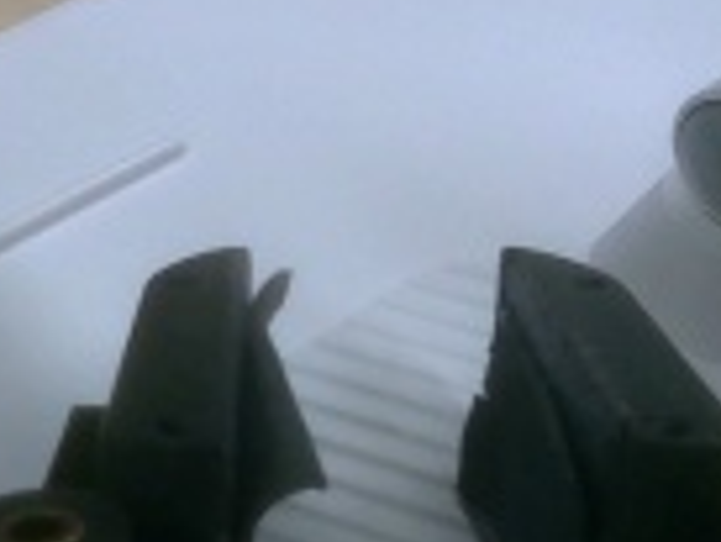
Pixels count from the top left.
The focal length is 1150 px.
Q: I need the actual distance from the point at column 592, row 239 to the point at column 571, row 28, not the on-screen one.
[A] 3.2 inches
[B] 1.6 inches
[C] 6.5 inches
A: [B]
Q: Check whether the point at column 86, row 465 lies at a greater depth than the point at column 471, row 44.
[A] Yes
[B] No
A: [B]
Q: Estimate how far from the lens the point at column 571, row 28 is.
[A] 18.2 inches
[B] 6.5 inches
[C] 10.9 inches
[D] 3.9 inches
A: [B]
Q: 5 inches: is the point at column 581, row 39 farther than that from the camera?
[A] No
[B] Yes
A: [B]
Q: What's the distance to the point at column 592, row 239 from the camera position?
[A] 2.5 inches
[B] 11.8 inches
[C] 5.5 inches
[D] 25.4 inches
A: [C]
